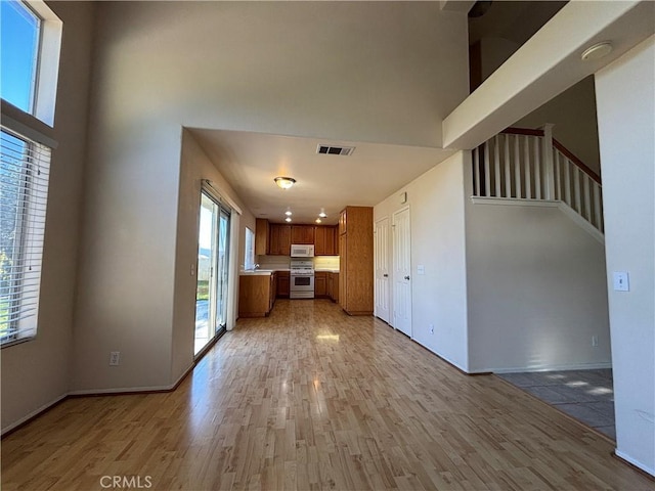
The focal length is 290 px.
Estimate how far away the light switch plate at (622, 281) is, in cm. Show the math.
Edge pixels: (621, 271), (621, 291)
Actual size: about 11.8 cm
Apparent size = 291 - 271 = 20 px
Depth = focal length * actual size / apparent size = 290 * 11.8 / 20 = 171.1 cm
